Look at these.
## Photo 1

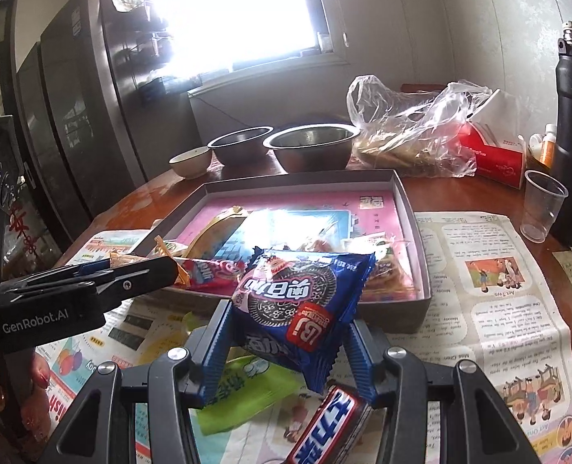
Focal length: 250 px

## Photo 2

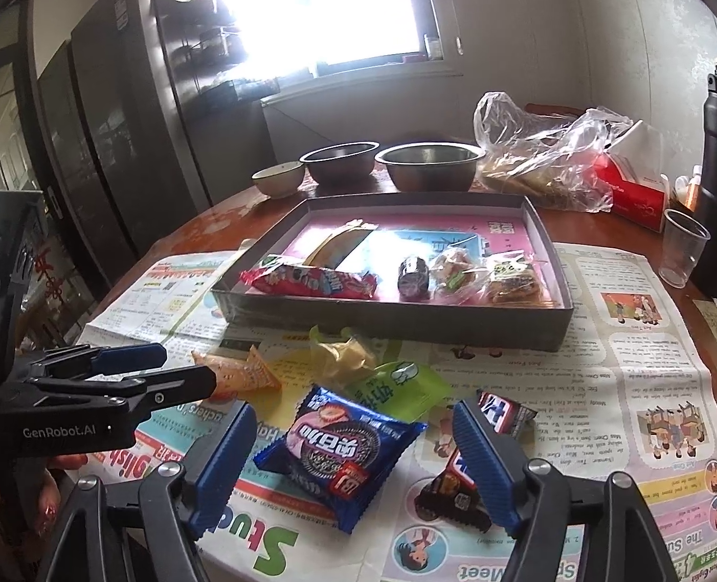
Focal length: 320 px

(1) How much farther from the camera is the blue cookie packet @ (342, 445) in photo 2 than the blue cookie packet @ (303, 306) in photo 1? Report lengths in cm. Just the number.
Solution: 4.8
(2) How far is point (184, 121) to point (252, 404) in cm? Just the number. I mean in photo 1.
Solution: 142.2
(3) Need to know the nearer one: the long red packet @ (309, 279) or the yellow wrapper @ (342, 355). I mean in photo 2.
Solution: yellow wrapper
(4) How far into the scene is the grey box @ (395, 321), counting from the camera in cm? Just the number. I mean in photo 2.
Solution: 22.5
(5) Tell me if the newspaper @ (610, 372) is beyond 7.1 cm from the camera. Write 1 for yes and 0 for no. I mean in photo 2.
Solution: 1
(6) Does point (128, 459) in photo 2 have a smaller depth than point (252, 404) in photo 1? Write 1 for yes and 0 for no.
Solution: 0
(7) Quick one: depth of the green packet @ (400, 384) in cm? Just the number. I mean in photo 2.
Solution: 18.9
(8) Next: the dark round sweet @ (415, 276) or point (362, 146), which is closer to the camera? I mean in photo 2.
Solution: dark round sweet @ (415, 276)
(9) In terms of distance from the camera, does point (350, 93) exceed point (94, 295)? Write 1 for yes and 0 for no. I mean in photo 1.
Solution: 1
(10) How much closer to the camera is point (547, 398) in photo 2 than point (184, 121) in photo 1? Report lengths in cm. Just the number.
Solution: 105.6
